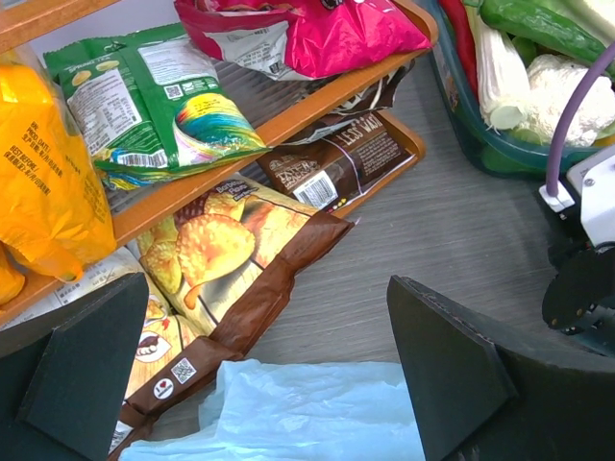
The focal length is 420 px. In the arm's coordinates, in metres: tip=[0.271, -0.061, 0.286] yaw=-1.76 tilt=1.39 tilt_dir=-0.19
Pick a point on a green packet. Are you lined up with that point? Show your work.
Green packet: pixel (164, 127)
Where the gripper would land if lowered vertically: (268, 381)
Gap right in the picture ≈ -0.077 m
Gap up in the picture ≈ 0.160 m
Picture right, in the arm's axes = (cos(yaw), sin(yaw)) = (cos(-1.76), sin(-1.76)) = (-0.188, -0.982)
Picture up, in the arm's axes = (-sin(yaw), cos(yaw)) = (0.982, -0.188)
Move = gap right * picture right + gap up * picture up = -0.077 * (-0.188, -0.982) + 0.160 * (0.982, -0.188) = (0.172, 0.046) m
New position = tip + move = (0.271, -0.061) + (0.172, 0.046) = (0.443, -0.015) m
Length of the move = sqrt(0.172^2 + 0.046^2) = 0.178 m
Lined up (within 0.02 m)? 0.178 >= 0.02, so no
